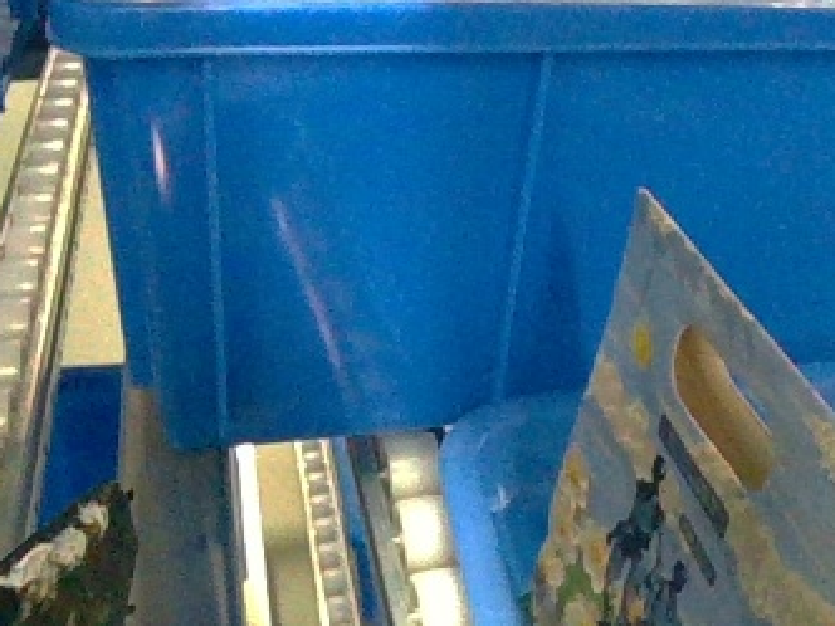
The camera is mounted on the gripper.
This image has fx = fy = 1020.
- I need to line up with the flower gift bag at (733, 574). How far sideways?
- Right 4.9 centimetres.
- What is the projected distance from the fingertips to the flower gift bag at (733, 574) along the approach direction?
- 8.6 centimetres.
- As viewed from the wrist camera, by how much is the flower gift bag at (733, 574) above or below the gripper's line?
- Down 10.0 centimetres.
